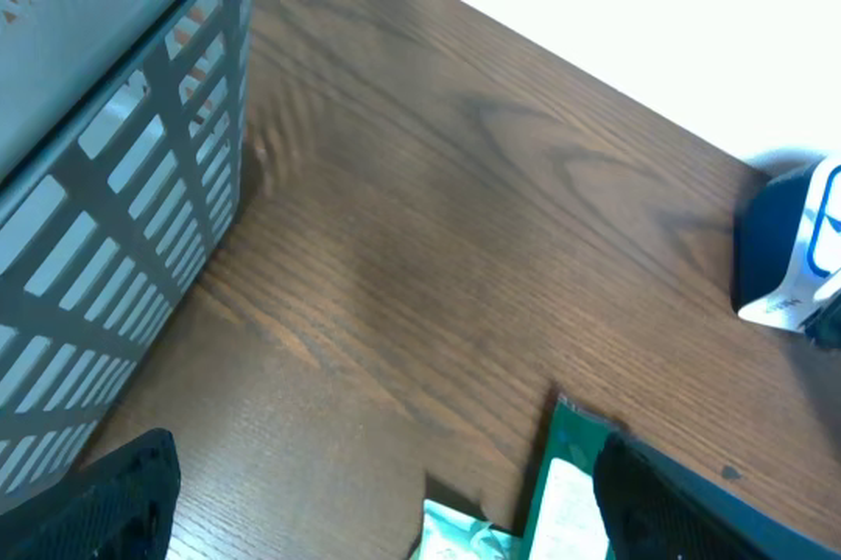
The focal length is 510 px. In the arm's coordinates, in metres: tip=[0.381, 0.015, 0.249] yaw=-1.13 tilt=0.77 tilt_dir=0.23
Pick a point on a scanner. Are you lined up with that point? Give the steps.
Scanner: pixel (816, 251)
Spot straight below the gripper: (305, 440)
Error right in the image: about 0.358 m
Error up in the image: about 0.133 m
Image right, in the arm's axes = (cos(yaw), sin(yaw)) = (cos(-1.13), sin(-1.13)) = (0.427, -0.904)
Image up, in the arm's axes = (-sin(yaw), cos(yaw)) = (0.904, 0.427)
Move = error right * image right + error up * image up = 0.358 * (0.427, -0.904) + 0.133 * (0.904, 0.427) = (0.273, -0.267) m
Target = tip + move = (0.381, 0.015) + (0.273, -0.267) = (0.654, -0.252) m
Length of the move = sqrt(0.273^2 + (-0.267)^2) = 0.382 m
Lined up (within 0.02 m)? 0.382 >= 0.02, so no
